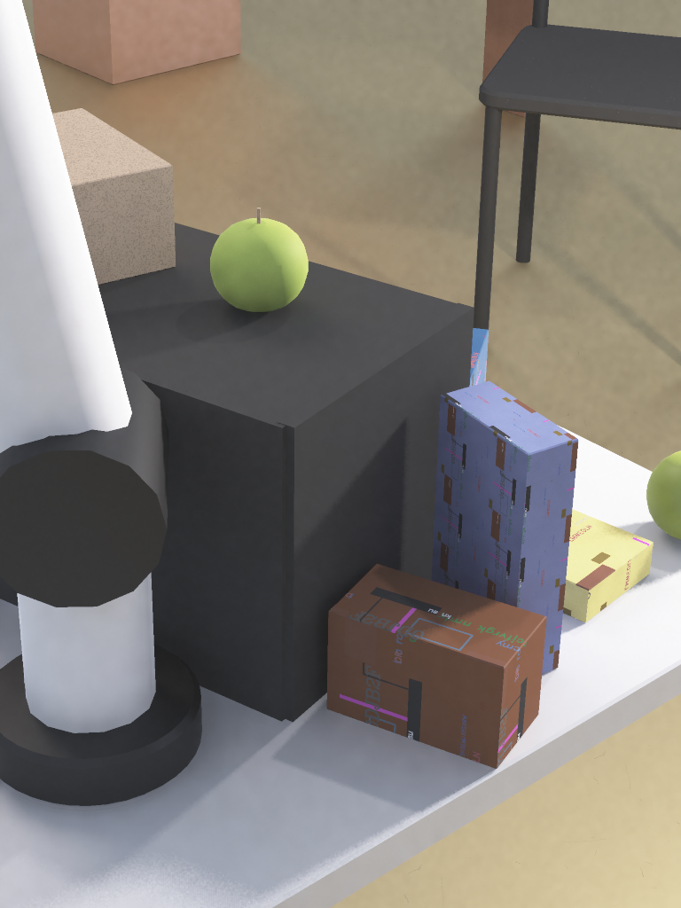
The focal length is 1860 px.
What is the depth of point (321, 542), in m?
1.127
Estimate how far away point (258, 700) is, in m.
1.169
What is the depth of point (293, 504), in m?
1.087
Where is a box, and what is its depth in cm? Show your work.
Location: (435, 664)
Endpoints: (328, 632), (539, 698)
Span in pixels = sqrt((539 - 328)**2 + (698 - 632)**2) = 221 px
Physical span ~ 13.9 cm
Depth = focal length * physical span / span in pixels = 1860 * 13.9 / 221 = 117.0 cm
